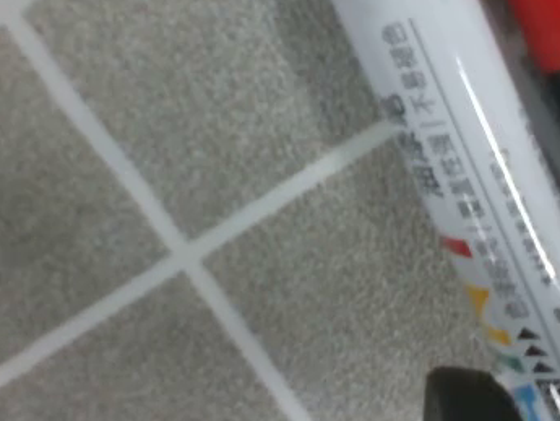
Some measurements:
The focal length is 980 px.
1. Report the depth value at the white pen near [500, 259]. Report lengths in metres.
Roughly 0.114 metres
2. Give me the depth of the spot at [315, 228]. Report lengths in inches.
Roughly 4.9 inches
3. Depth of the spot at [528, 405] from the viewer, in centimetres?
Roughly 12.0 centimetres
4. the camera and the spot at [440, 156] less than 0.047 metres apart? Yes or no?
No
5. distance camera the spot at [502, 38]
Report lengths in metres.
Roughly 0.118 metres
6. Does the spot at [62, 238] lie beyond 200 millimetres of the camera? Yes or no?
No
